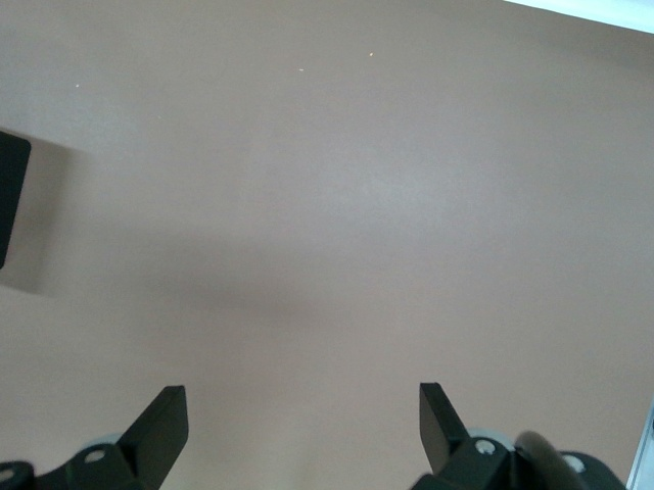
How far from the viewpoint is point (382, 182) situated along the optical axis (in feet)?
2.113

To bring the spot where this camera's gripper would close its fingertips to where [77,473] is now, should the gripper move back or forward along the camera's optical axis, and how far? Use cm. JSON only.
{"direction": "back", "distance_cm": 6.7}

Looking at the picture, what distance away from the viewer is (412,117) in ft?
2.080

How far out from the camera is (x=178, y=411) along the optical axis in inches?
5.58

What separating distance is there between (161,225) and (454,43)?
1.824ft

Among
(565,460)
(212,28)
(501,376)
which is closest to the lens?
(565,460)

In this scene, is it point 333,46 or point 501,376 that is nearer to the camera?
point 333,46

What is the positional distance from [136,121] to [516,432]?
32.67 inches

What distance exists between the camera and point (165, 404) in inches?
5.32

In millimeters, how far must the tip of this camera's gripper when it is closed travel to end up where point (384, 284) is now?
507

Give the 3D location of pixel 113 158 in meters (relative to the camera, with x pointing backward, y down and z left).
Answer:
(-0.642, -0.144, 0.353)

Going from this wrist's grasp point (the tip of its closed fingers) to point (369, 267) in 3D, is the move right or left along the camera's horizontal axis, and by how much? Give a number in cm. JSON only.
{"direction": "right", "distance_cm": 7.7}

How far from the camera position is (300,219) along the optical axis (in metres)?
0.651

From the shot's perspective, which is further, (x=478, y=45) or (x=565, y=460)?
(x=478, y=45)

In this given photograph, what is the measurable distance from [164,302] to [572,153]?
0.719 meters

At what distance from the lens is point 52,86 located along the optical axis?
632mm

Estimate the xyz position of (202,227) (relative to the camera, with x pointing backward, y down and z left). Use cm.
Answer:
(-65.3, -3.2, 20.9)

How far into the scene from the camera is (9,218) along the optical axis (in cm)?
63.3

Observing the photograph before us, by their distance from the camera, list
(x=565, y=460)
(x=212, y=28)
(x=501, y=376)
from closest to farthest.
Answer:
1. (x=565, y=460)
2. (x=212, y=28)
3. (x=501, y=376)

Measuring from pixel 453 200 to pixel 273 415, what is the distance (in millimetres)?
477

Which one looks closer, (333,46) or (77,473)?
(77,473)

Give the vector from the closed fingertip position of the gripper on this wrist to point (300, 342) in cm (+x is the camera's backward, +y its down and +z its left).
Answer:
(-50.7, 10.3, 3.8)

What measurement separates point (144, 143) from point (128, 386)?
1.362ft

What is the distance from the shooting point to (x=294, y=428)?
68.5 centimetres

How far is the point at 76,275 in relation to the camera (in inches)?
26.05

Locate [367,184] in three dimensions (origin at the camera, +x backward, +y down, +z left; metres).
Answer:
(-0.644, -0.102, -0.061)

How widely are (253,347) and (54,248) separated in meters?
0.373
